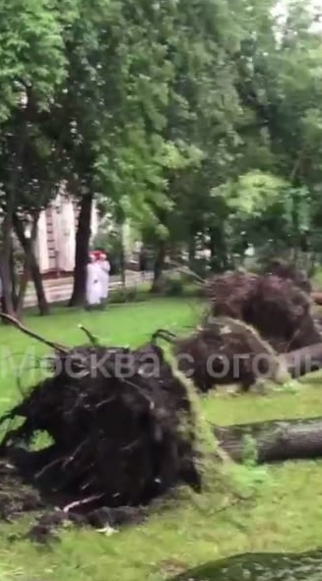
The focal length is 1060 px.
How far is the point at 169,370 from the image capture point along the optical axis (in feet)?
26.0

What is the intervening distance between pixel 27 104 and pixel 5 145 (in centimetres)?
128

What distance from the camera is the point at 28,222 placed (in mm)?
25683

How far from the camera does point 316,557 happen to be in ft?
15.7

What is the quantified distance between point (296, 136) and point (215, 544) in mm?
22751

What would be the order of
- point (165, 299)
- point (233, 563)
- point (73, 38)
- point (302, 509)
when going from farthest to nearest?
point (165, 299)
point (73, 38)
point (302, 509)
point (233, 563)

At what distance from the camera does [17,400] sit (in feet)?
31.1

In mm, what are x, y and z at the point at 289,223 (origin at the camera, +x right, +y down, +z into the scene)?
(3300, -1708, 27157)

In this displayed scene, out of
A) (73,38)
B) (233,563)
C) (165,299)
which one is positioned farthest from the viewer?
(165,299)

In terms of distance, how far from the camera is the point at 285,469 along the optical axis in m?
8.88

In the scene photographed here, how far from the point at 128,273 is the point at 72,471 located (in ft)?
94.5

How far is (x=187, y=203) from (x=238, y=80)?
11.3 ft

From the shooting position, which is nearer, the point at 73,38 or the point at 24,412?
the point at 24,412

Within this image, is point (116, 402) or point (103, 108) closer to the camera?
point (116, 402)

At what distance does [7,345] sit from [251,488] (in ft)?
30.3

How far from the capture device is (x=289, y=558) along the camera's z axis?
4742 mm

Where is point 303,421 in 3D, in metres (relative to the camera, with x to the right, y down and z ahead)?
(1.26, 1.15, 9.23)

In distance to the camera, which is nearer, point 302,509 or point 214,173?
point 302,509

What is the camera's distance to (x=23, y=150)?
881 inches

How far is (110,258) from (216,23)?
14.5 metres

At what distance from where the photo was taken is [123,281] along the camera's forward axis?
34927mm

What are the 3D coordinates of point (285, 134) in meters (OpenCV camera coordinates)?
(3.36, -4.22, 28.89)

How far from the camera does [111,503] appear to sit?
306 inches
